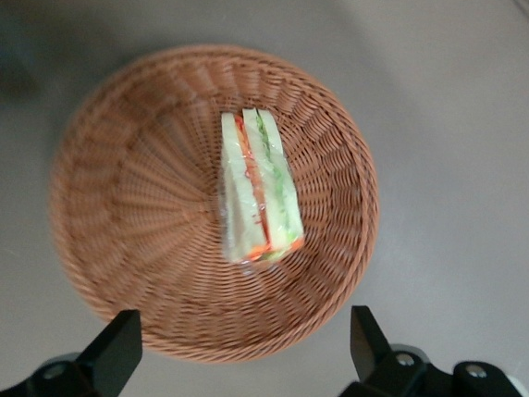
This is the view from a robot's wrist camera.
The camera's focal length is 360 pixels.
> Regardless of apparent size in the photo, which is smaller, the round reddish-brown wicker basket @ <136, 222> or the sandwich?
sandwich
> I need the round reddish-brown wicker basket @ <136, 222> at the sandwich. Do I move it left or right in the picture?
right
